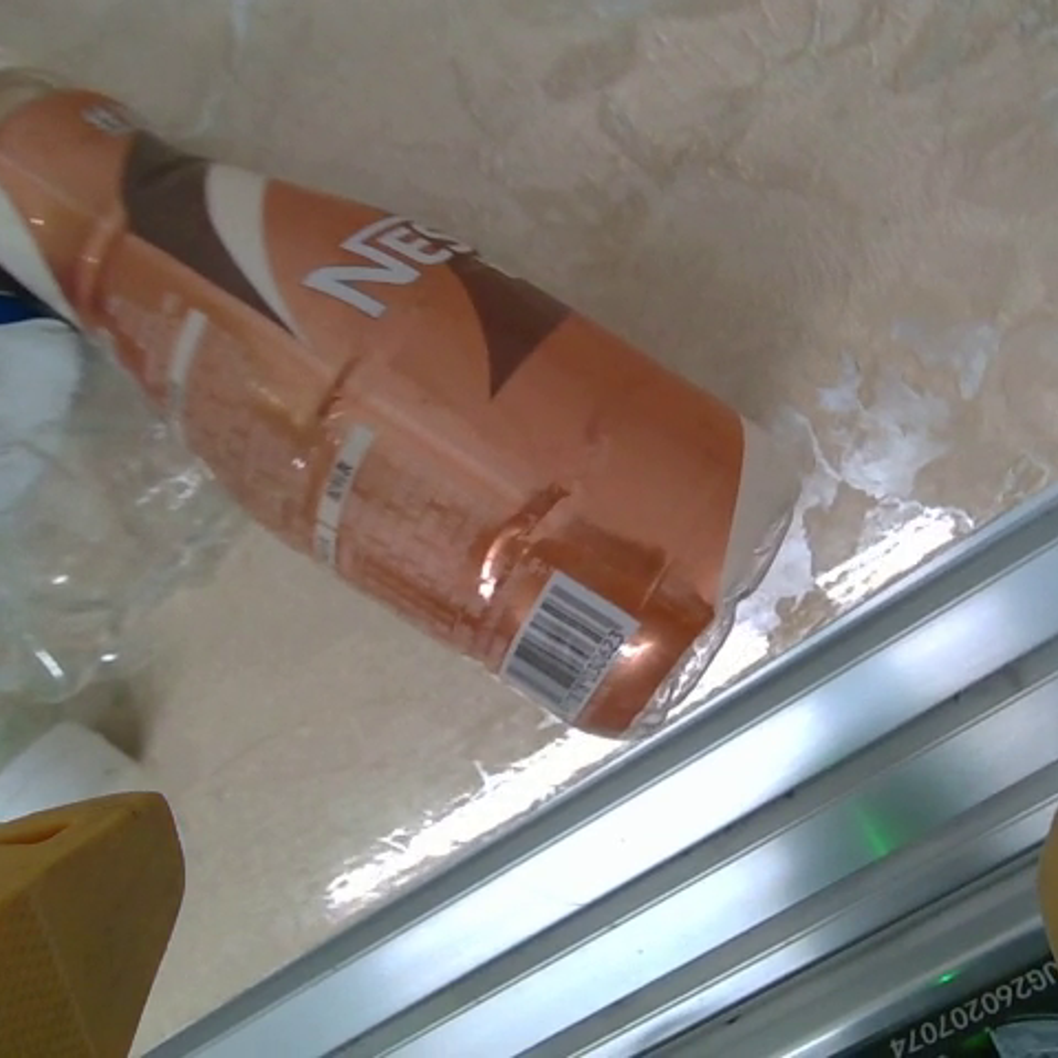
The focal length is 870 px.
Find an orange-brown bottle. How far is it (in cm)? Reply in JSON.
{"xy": [404, 408], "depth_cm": 12.0}
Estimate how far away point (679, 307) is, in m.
0.172
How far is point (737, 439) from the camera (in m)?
0.128
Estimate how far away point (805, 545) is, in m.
0.184
